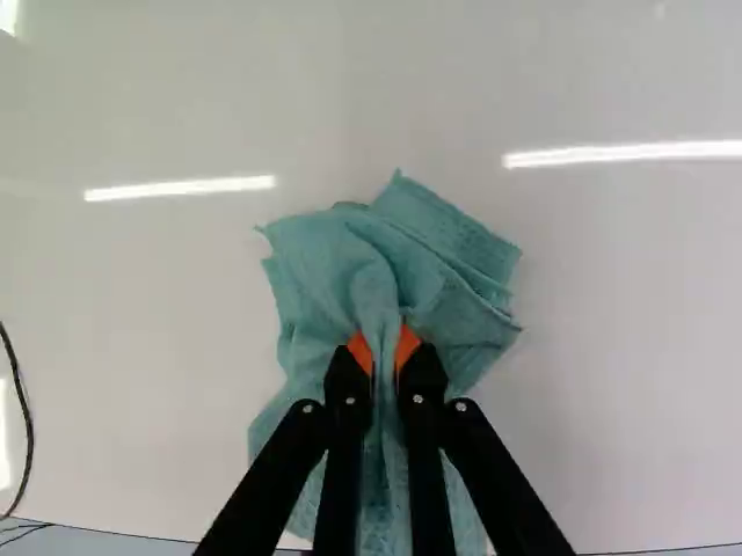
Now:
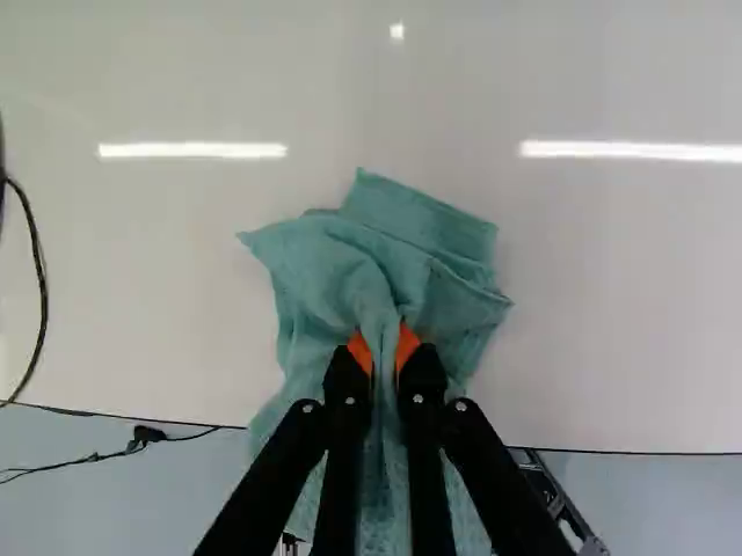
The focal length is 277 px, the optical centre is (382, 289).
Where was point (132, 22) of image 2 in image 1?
[85, 165]
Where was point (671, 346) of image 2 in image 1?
[611, 458]
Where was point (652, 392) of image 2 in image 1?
[596, 501]
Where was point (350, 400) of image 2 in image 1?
on the gripper
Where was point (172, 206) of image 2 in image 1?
[134, 340]
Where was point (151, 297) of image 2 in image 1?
[121, 424]
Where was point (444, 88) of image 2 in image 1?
hidden
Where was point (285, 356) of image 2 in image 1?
moved
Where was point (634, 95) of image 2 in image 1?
[555, 217]
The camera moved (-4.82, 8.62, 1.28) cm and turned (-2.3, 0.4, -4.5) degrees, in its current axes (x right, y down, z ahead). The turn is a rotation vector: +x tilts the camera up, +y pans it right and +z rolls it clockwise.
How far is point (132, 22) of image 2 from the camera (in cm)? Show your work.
Match in image 1: (85, 165)
Lens distortion: too large to triangulate
Estimated depth ≈ 22.4 cm
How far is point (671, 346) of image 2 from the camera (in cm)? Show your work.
Match in image 1: (611, 458)
Lens distortion: too large to triangulate
Estimated depth ≈ 18.9 cm
